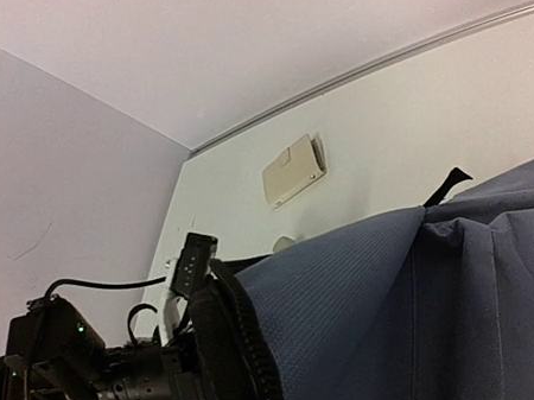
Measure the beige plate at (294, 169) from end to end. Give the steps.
True span ≈ 11.7 cm
Opposite edges: (264, 195), (323, 147)
Apparent span = √((323 − 264)² + (195 − 147)²) = 76 px
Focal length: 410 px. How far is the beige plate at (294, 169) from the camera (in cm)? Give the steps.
Depth = focal length × true span ÷ apparent span = 410 × 11.7 ÷ 76 = 63.1 cm
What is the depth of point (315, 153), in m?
0.580
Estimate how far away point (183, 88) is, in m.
0.790
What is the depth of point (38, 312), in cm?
26.9
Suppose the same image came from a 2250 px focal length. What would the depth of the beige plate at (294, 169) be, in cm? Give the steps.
Depth = focal length × true span ÷ apparent span = 2250 × 11.7 ÷ 76 = 346.4 cm
